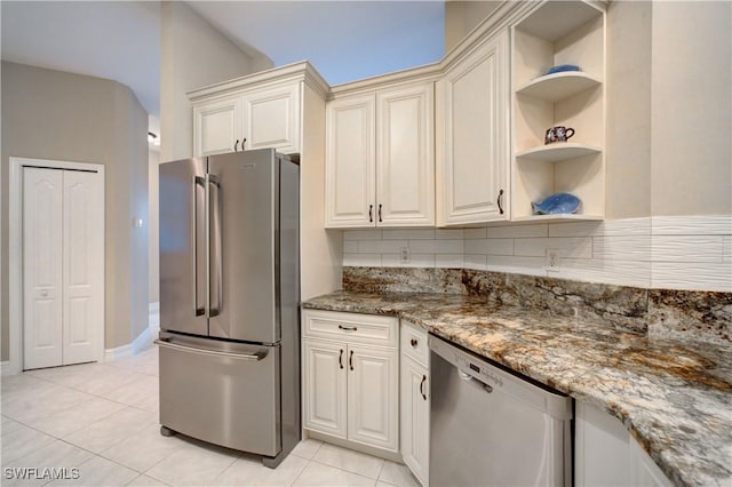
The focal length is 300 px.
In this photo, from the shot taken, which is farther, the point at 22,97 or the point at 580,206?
the point at 22,97

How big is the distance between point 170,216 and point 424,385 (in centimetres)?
180

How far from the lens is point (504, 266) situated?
1.94m

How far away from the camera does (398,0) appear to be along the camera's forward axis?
88.4 inches

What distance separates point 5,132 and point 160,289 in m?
2.73

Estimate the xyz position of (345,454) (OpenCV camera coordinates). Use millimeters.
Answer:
(-122, 1285, 1856)

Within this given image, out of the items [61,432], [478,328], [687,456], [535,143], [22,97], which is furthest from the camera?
[22,97]

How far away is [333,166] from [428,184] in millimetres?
720

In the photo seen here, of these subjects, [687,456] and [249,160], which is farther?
[249,160]

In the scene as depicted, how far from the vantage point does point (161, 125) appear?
220 centimetres

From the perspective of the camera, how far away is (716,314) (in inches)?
44.1

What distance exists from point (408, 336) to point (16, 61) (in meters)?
4.46

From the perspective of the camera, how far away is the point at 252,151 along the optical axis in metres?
1.74

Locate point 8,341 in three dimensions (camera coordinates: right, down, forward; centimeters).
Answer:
(-350, 96, 298)

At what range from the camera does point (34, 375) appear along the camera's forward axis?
2.96 metres

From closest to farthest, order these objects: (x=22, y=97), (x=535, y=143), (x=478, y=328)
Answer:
(x=478, y=328) → (x=535, y=143) → (x=22, y=97)

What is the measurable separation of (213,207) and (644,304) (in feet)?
7.09

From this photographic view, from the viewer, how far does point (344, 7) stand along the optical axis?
2316mm

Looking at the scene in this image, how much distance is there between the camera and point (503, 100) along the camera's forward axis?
1.55m

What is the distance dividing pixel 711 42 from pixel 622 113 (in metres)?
0.32

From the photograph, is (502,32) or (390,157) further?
(390,157)

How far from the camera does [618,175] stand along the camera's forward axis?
135 cm

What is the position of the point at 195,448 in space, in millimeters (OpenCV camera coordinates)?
(-1072, 1287, 1912)
